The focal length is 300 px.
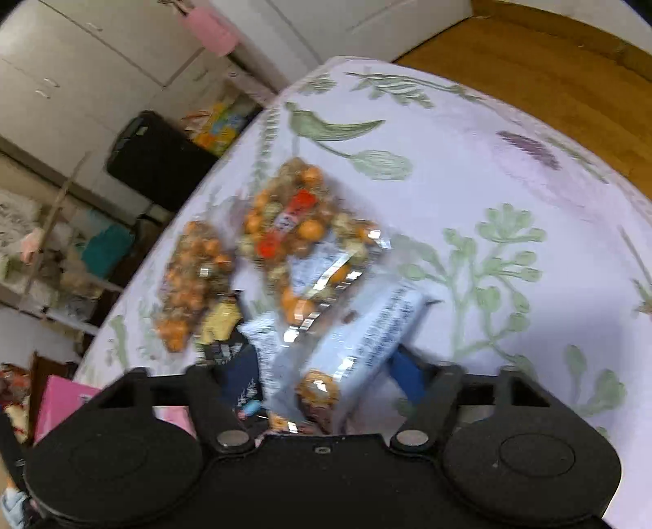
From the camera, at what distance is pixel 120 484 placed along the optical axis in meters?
0.04

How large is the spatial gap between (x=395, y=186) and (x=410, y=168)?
0.061ft

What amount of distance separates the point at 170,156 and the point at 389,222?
1.45 m

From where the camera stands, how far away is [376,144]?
8.84 inches

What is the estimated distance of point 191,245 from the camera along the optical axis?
0.900 feet

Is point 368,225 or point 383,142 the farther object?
point 383,142

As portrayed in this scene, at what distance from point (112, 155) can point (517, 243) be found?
1.59 m

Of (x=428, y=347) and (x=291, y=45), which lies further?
(x=291, y=45)

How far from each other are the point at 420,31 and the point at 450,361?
4.586ft

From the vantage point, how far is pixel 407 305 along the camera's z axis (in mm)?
147

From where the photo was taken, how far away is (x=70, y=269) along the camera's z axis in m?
1.05

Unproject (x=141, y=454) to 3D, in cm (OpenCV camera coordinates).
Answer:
(-3.6, 3.4, 4.6)

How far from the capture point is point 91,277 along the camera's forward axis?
113.8 centimetres

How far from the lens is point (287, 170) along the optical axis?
24.2 cm

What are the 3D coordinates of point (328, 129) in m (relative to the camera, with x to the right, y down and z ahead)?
(0.005, -0.147, 0.267)

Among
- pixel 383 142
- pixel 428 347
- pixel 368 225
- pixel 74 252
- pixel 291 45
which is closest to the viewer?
pixel 428 347

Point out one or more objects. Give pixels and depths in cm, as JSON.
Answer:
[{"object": "black suitcase", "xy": [159, 159], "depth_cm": 124.3}, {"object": "nut bags", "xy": [311, 230], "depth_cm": 19.4}, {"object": "black snack pack", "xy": [220, 350], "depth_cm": 22.7}]

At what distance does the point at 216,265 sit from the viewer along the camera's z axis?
252 millimetres
